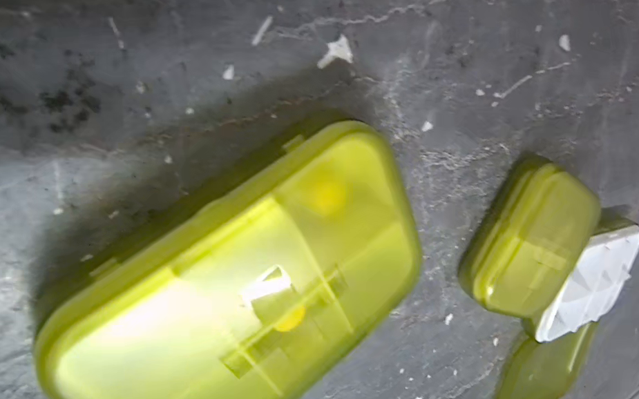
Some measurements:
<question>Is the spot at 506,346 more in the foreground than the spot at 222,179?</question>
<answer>no</answer>
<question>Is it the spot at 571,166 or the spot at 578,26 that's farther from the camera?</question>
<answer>the spot at 571,166</answer>
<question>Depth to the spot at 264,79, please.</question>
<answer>126 millimeters</answer>
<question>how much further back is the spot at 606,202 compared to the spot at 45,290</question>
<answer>139 millimeters</answer>
